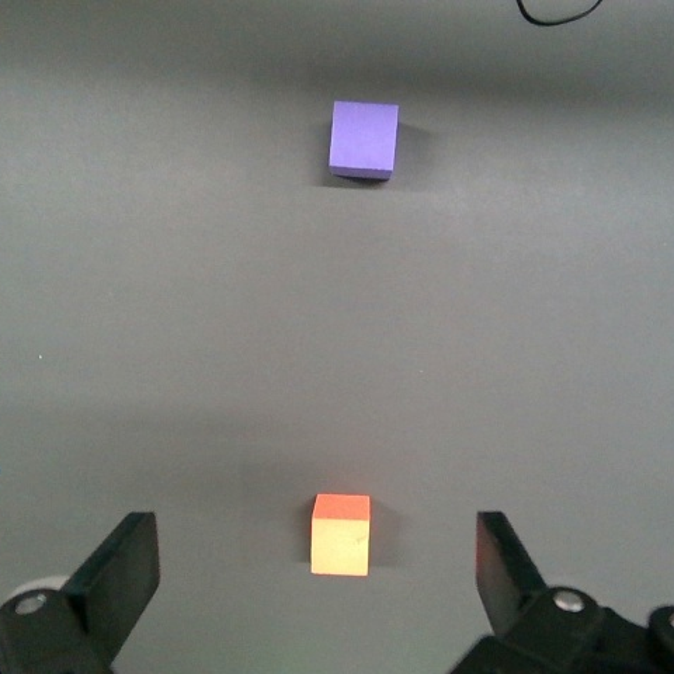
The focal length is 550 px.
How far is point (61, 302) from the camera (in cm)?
60.5
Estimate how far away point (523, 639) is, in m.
0.093
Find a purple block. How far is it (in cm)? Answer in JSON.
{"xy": [364, 138], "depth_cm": 51.1}
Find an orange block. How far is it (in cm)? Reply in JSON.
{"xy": [340, 534], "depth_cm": 56.6}
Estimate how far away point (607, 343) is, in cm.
58.3
